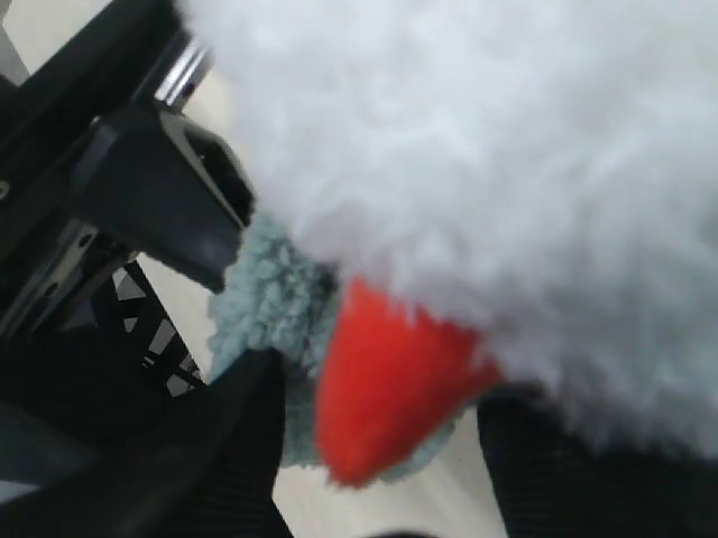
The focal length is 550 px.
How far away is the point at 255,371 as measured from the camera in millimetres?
99

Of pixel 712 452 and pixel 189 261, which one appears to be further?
pixel 189 261

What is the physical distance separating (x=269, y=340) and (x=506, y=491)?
0.052 metres

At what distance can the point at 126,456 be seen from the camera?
0.072m

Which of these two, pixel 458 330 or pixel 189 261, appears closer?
pixel 458 330

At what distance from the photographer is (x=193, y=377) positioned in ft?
1.602

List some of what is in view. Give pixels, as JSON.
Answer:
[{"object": "nose", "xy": [386, 391]}]

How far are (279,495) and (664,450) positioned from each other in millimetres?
231

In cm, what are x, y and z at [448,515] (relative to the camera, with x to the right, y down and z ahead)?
(3.6, 10.6, 21.9)

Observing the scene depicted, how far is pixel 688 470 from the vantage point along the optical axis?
0.211ft

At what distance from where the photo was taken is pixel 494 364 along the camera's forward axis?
7.1cm

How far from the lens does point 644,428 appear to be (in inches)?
2.73

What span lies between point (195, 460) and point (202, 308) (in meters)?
0.262

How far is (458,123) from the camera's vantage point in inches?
2.43

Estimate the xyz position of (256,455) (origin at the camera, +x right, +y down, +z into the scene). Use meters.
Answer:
(-0.017, 0.035, 0.094)

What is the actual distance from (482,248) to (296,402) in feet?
0.230

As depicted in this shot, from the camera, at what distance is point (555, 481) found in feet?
0.247

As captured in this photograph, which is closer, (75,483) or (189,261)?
(75,483)
